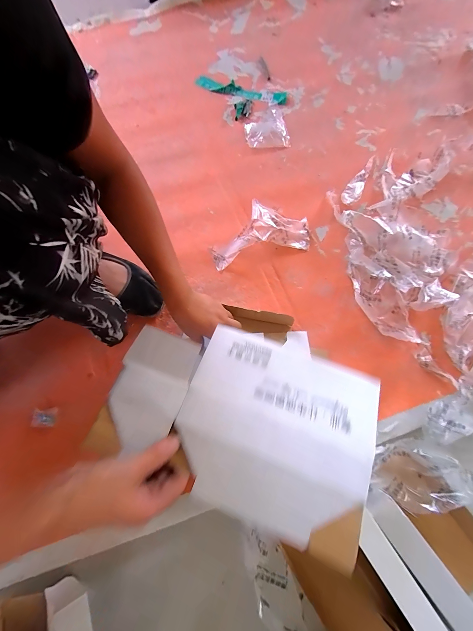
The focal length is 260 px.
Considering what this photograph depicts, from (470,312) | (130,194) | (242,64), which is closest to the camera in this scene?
(130,194)

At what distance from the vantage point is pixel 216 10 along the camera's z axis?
0.810m

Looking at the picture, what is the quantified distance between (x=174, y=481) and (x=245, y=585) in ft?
1.048

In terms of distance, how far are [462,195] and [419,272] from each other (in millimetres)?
272

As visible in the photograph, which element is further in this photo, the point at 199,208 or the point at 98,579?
the point at 199,208

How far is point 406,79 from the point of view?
745 millimetres

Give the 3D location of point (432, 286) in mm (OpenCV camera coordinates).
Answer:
(369, -55, 488)

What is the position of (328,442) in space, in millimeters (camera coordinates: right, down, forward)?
(101, 139, 286)

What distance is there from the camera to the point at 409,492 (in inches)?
17.52

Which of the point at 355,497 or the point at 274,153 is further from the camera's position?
the point at 274,153

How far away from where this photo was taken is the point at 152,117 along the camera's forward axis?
68.8cm

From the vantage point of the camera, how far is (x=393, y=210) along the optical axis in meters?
0.549

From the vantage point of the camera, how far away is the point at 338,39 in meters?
0.863

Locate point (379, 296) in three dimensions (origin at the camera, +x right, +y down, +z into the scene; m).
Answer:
(0.297, -0.040, 0.541)

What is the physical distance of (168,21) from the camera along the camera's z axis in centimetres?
80.1

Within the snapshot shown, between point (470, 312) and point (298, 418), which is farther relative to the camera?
point (470, 312)

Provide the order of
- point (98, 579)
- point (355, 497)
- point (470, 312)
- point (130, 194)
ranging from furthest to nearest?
point (470, 312) > point (98, 579) > point (130, 194) > point (355, 497)

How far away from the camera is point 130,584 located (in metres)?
0.404

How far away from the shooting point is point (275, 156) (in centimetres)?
65.0

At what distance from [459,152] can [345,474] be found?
33.42 inches

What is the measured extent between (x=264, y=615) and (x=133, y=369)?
1.375 ft

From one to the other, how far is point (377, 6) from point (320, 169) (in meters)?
0.737

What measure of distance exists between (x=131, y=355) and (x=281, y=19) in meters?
1.153
